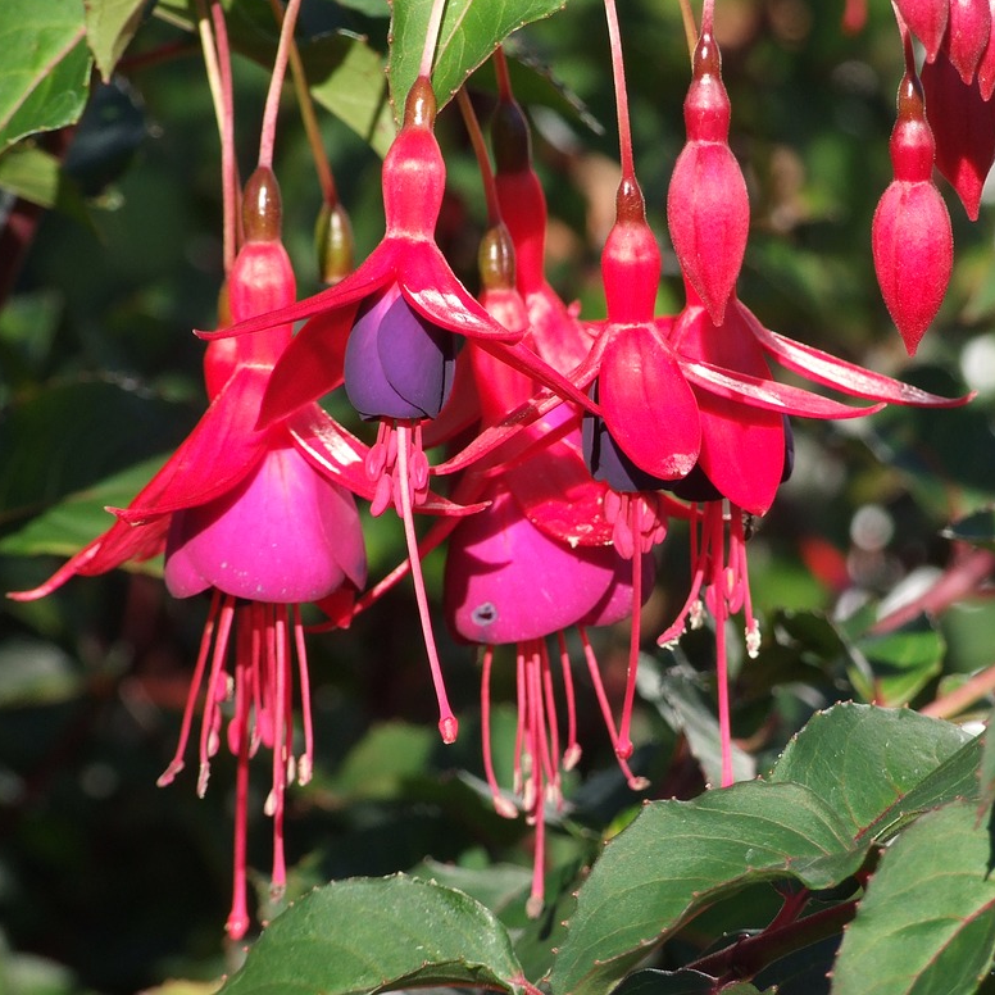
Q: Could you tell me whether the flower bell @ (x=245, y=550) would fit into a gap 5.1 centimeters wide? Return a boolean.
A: True
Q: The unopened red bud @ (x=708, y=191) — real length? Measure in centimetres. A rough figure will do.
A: A ruler laid along the unopened red bud @ (x=708, y=191) would read about 3 centimeters.
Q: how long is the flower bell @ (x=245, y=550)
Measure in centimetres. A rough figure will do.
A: At full length, the flower bell @ (x=245, y=550) measures close to 8 centimeters.
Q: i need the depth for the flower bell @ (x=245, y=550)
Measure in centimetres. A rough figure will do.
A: The camera's distance to the flower bell @ (x=245, y=550) comes out to 24 centimeters.
